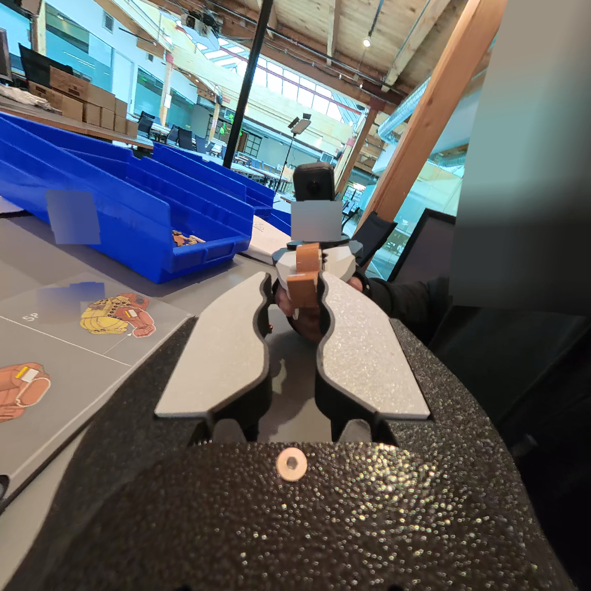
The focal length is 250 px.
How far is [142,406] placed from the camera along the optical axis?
0.207 ft

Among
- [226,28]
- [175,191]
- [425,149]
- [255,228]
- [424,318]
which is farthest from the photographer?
[226,28]

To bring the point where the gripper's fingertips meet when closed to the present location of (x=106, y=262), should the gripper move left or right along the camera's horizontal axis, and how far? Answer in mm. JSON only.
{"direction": "left", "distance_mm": 233}

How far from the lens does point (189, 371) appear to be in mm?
72

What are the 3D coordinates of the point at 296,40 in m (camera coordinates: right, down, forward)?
(0.025, -4.595, 4.467)

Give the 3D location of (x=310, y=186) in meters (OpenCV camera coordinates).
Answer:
(0.017, -0.121, 0.275)

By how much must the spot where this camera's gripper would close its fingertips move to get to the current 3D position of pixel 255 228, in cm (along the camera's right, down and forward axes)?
(-8.8, -13.8, 40.8)

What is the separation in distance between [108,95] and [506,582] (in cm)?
307.4

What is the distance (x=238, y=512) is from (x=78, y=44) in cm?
776.5

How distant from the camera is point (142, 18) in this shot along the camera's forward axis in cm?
492.5

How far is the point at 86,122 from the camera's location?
1948 millimetres

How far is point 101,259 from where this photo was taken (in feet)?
1.010

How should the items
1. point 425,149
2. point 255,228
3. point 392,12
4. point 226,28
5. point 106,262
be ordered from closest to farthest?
point 106,262 → point 255,228 → point 425,149 → point 392,12 → point 226,28

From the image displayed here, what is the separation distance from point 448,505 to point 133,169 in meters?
0.623

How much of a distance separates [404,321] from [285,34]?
6.239 m

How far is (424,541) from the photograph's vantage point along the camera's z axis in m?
0.040

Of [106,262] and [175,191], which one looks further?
[175,191]

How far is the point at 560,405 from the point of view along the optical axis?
0.641 feet

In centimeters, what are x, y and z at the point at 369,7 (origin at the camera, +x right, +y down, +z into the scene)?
(105.4, -408.7, 351.6)

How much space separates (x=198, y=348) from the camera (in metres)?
0.080

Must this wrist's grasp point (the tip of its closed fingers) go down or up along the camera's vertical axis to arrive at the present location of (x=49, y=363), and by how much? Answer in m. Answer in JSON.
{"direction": "down", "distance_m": 0.058}

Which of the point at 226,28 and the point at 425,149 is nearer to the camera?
the point at 425,149

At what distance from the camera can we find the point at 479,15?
4.139 feet

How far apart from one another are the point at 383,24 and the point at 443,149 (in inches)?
79.76

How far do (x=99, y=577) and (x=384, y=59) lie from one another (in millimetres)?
6248

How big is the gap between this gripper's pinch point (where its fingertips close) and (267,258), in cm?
38.4
